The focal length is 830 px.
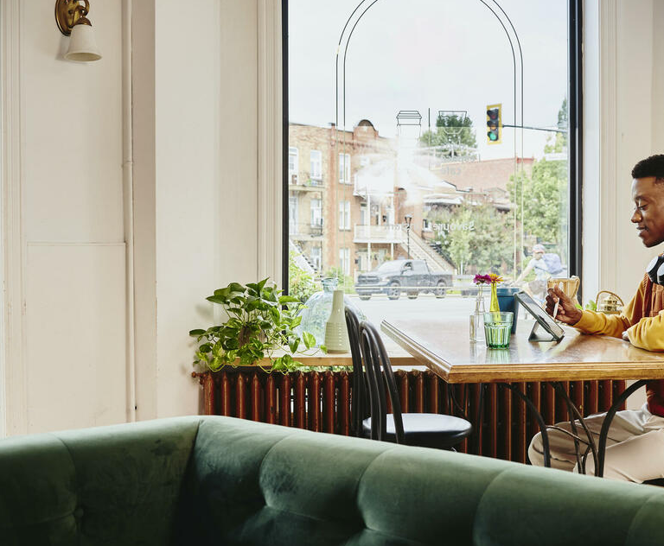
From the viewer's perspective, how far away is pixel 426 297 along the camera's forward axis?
169 inches

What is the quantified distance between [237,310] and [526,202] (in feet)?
5.48

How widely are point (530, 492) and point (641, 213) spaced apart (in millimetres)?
1699

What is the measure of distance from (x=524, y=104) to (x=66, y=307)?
2529 millimetres

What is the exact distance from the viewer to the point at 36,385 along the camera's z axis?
332 cm

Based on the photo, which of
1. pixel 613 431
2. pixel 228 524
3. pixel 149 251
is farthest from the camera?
pixel 149 251

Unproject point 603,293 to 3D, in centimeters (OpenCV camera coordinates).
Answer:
(105, 8, 326)

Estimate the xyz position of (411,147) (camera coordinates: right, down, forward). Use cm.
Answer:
(40, -65, 430)

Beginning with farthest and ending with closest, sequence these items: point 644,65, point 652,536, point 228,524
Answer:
point 644,65
point 228,524
point 652,536

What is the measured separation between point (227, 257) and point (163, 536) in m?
2.35

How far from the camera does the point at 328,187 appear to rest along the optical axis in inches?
166

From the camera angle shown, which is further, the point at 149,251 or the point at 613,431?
the point at 149,251

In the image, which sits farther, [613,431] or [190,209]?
[190,209]

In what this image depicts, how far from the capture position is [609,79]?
4186 millimetres

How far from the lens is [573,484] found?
4.09ft

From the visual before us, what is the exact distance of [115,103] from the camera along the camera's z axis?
3573 millimetres

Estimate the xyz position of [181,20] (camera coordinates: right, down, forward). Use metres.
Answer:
(-0.66, -1.12, 3.66)

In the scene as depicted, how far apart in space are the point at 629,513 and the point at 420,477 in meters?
0.34

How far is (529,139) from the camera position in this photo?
4367 mm

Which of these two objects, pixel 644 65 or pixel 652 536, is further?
pixel 644 65

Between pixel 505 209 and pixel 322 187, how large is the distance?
964 mm

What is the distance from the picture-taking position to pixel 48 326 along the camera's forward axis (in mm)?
3345

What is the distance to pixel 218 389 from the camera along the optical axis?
3682 mm
